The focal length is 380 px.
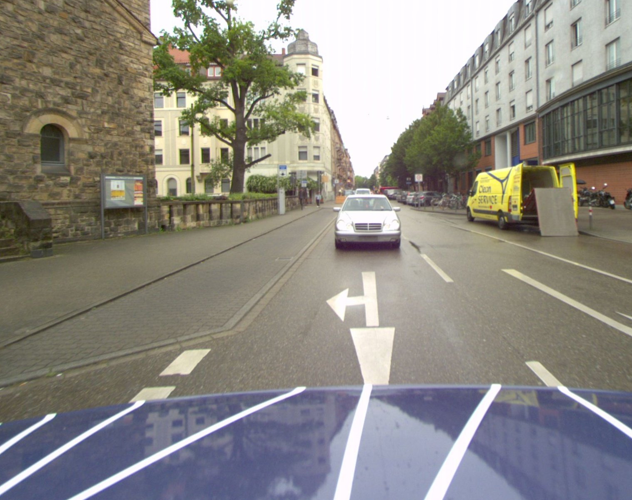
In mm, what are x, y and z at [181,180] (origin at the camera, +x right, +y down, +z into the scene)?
(-16467, -8998, 50034)

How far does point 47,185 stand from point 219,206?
615 centimetres

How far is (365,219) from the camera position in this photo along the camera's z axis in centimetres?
1045

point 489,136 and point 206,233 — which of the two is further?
point 489,136

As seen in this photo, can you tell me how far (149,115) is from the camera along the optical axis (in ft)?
44.5

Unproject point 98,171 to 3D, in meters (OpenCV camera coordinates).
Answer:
(-6.53, -2.48, 12.46)

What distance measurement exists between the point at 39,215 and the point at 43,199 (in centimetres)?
232

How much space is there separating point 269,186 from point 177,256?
3805 cm

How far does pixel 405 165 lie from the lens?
215 feet

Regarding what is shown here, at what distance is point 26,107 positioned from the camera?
1072cm

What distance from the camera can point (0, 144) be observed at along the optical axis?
1041 cm

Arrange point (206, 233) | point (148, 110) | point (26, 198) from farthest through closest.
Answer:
point (206, 233) → point (148, 110) → point (26, 198)

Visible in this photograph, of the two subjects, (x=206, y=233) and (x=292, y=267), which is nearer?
(x=292, y=267)

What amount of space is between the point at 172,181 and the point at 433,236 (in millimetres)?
43974

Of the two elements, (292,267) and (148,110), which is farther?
(148,110)

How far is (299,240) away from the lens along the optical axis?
13.2 m

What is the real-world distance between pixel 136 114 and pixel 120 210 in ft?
10.8

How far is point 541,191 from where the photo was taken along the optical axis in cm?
1187

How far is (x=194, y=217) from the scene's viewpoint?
15.6 metres

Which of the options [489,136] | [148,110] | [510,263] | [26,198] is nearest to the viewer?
[510,263]

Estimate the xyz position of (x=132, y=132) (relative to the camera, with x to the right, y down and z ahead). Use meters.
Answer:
(-5.97, -3.97, 13.19)

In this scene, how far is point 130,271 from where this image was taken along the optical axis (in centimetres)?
863

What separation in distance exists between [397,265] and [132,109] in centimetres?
1038
